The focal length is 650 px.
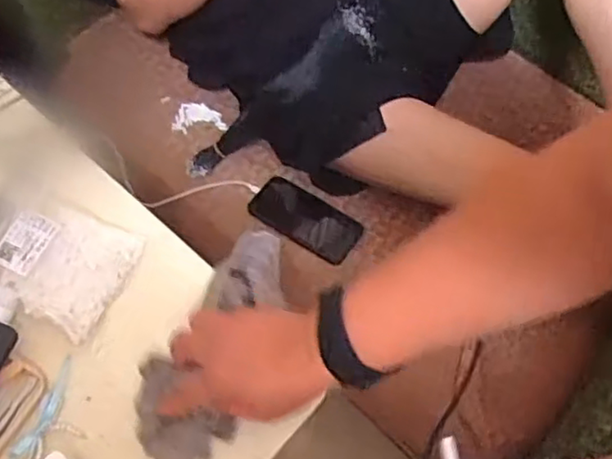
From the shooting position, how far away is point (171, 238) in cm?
59.8

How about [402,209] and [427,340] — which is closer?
[427,340]

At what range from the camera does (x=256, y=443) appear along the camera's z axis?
540 mm

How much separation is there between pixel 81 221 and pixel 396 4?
68.5cm

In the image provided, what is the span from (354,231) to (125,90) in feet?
1.409

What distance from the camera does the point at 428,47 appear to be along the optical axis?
1.039 meters

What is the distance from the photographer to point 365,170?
93.7cm

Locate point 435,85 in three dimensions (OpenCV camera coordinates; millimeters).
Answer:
(203, -226, 1025)

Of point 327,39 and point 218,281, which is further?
point 327,39

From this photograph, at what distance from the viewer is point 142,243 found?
588 millimetres

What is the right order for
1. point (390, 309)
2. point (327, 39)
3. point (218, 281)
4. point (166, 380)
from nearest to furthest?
point (390, 309)
point (166, 380)
point (218, 281)
point (327, 39)

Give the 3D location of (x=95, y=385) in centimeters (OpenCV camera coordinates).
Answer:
(-17.5, 13.0, 54.7)

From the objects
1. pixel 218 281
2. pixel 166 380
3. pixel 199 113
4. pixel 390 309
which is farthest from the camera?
pixel 199 113

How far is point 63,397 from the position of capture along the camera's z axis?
0.536 meters

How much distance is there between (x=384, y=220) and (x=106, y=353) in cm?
54.4

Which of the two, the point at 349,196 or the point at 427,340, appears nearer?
the point at 427,340

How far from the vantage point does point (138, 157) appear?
3.336ft

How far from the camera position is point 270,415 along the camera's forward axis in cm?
47.5

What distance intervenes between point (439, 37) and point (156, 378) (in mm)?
766

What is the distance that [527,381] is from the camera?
2.652 feet

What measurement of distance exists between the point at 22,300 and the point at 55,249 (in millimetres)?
50

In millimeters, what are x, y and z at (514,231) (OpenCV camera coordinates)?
(110, 1, 344)

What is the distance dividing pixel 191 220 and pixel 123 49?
0.329 m
